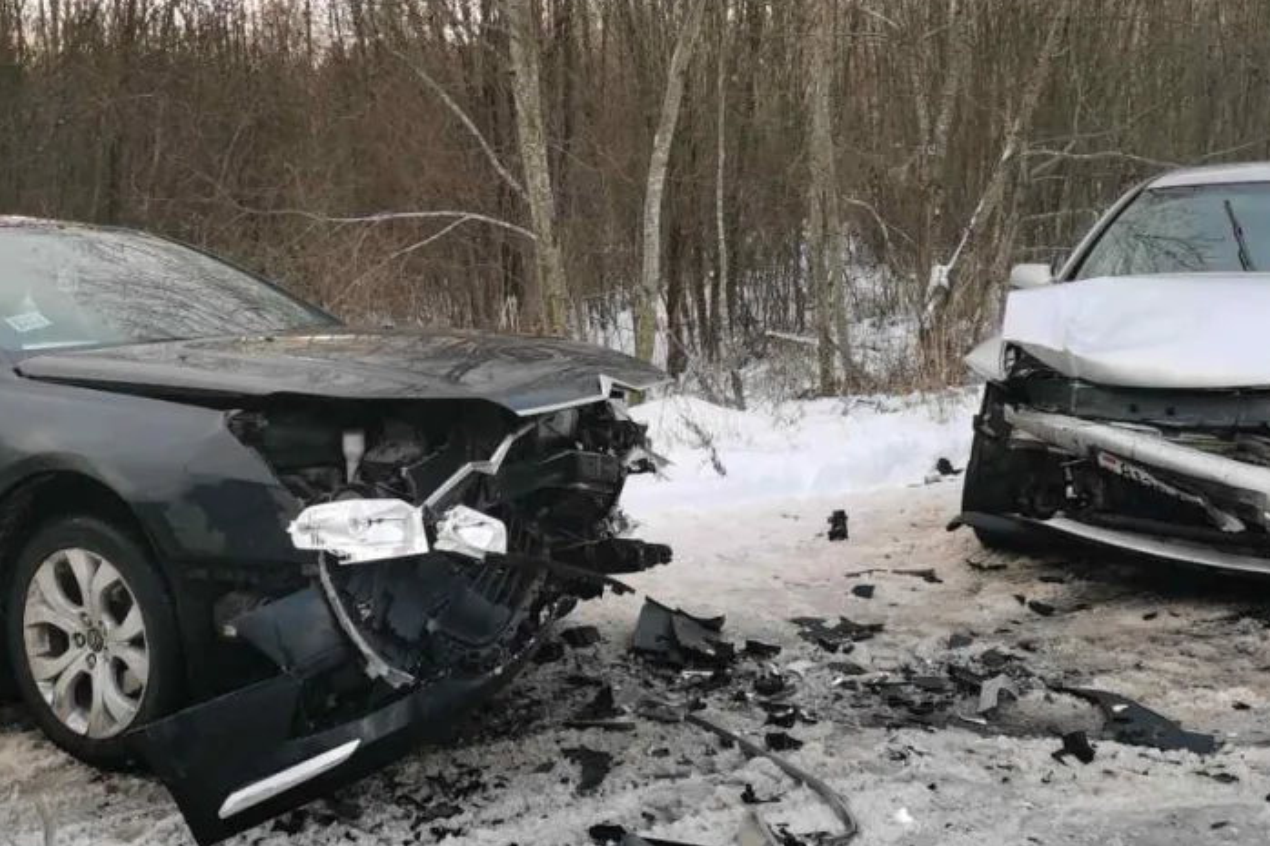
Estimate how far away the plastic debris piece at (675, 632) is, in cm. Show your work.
Opposite edges: (634, 627), (734, 652)
Physical span ≈ 36.8 cm
Span in pixels = √((734 - 634)² + (652 - 627)²) = 103 px
Focal length ≈ 1340 px
Depth = focal length · physical span / span in pixels = 1340 · 36.8 / 103 = 478.8 cm
